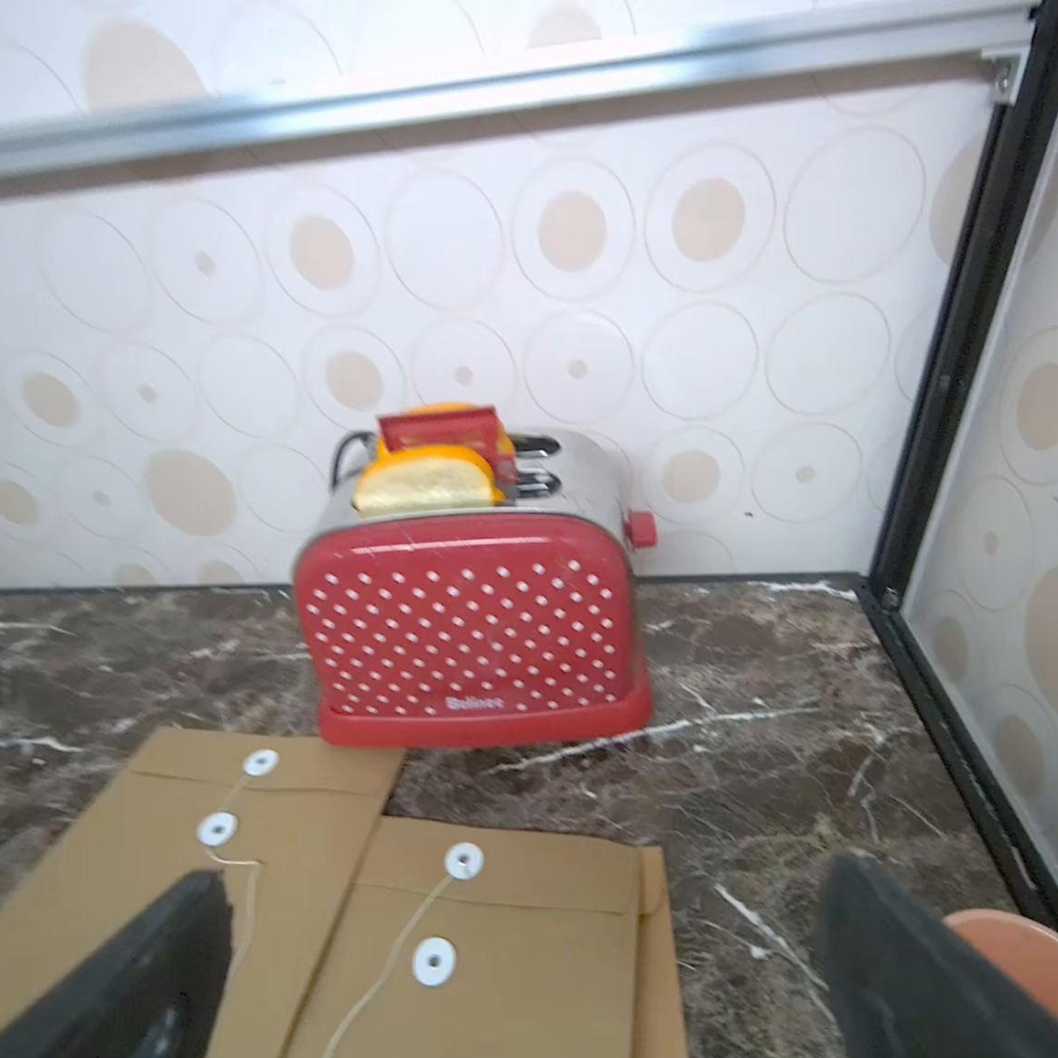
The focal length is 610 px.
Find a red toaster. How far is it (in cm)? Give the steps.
Position in the image: (468, 615)
Edges: (298, 607), (631, 580)
Apparent size = √((631 - 298)² + (607 - 580)²) = 334 px
Actual size ≈ 23.6 cm
Distance from the camera = focal length × actual size / apparent size = 610 × 23.6 / 334 = 43.1 cm
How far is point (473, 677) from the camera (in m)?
0.46
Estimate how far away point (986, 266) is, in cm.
48.0
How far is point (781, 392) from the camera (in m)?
0.57
